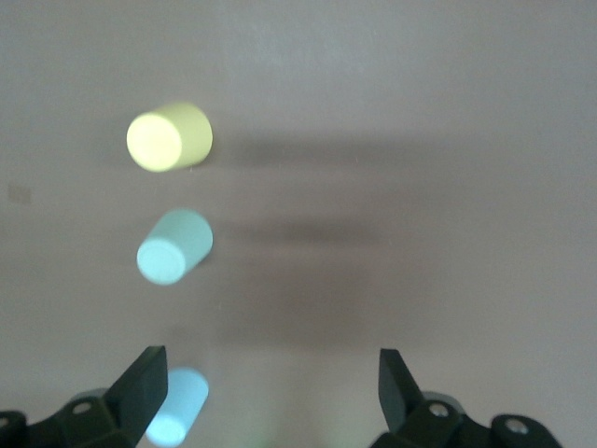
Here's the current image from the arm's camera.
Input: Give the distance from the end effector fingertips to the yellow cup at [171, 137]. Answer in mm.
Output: 270
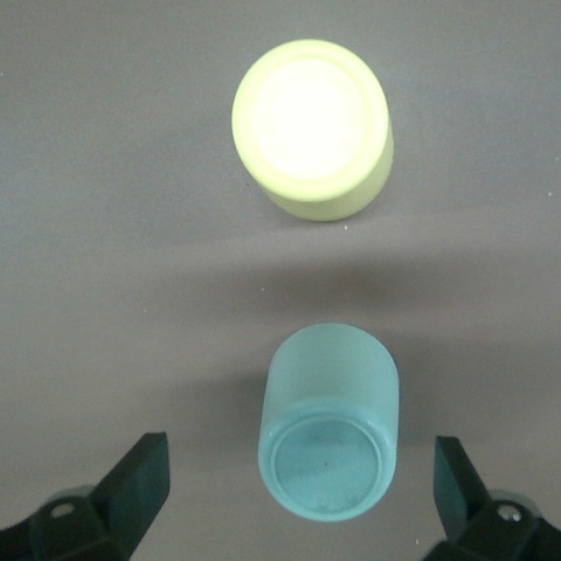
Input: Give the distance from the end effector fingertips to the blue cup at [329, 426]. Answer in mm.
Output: 17
